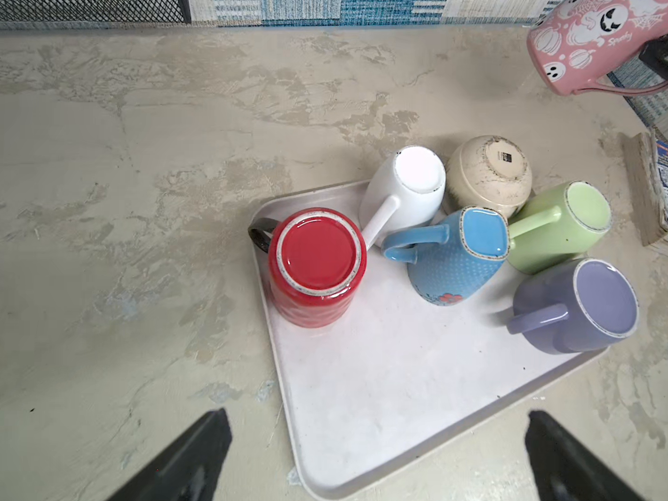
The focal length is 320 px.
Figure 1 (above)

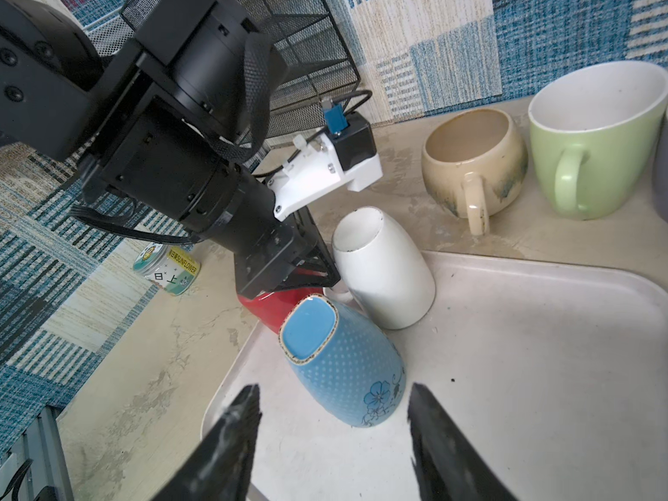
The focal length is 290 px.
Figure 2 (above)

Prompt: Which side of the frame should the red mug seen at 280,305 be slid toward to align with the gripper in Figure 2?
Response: Right

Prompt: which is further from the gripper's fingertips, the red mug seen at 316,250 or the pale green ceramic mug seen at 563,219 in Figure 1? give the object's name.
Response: The pale green ceramic mug

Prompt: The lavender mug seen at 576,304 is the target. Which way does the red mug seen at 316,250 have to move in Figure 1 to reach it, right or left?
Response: Right

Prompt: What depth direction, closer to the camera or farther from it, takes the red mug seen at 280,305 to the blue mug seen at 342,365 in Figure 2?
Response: Closer

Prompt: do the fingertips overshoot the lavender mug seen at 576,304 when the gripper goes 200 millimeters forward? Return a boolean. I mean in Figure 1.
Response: True

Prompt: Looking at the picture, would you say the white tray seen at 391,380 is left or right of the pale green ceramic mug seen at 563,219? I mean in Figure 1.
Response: Left

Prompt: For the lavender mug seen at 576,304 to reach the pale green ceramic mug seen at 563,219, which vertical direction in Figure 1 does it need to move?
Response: Up

